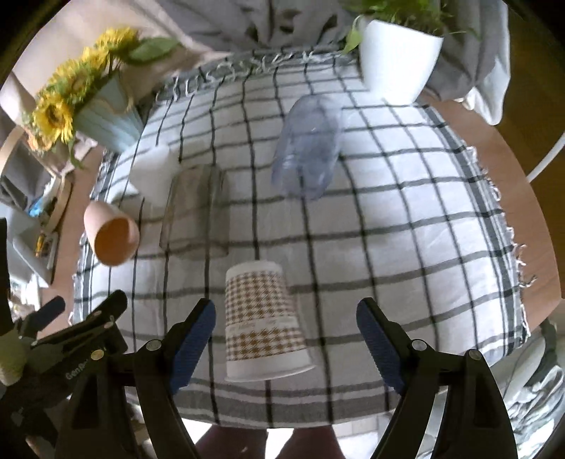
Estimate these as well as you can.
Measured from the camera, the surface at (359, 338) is 18.7 cm away.
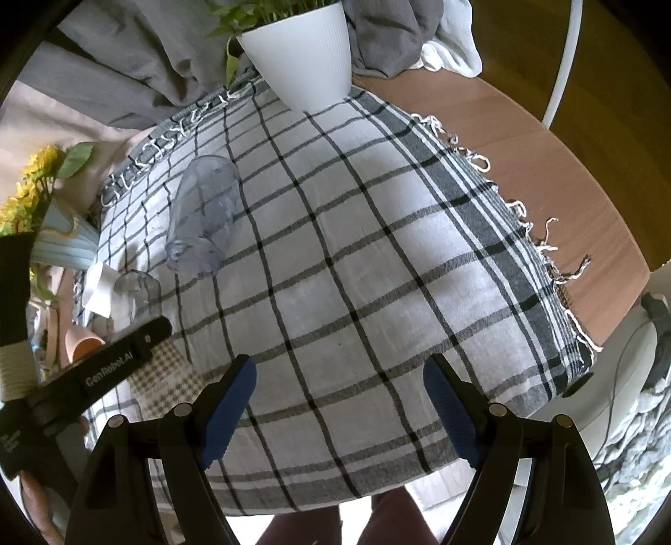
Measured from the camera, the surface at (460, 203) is 21.2 cm away.
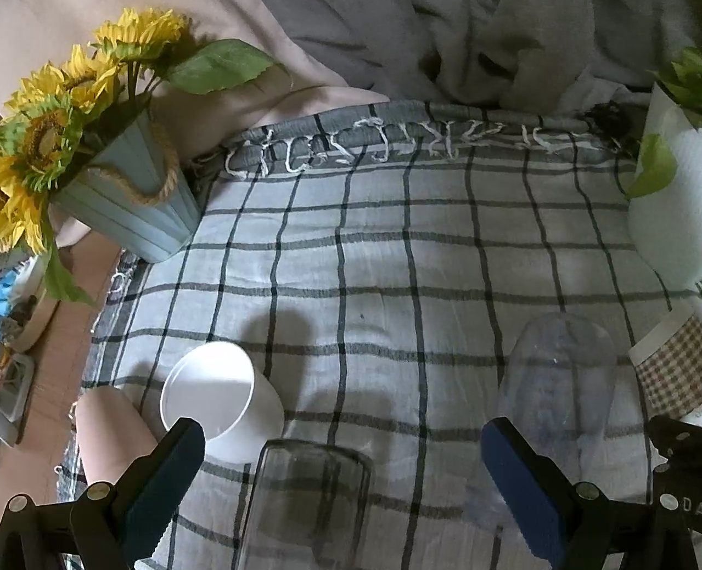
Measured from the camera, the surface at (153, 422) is 23.9 cm away.
